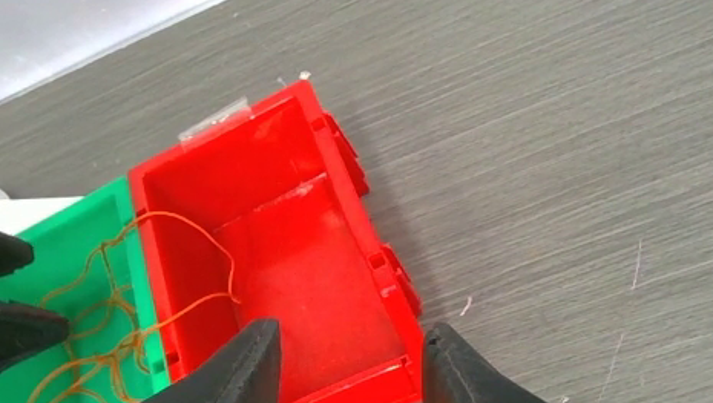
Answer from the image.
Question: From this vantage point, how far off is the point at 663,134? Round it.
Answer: Looks like 37 cm.

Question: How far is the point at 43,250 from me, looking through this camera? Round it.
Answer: Looks like 40 cm.

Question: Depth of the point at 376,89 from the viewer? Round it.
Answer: The camera is 46 cm from the point at 376,89.

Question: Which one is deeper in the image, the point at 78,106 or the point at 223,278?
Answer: I think the point at 78,106.

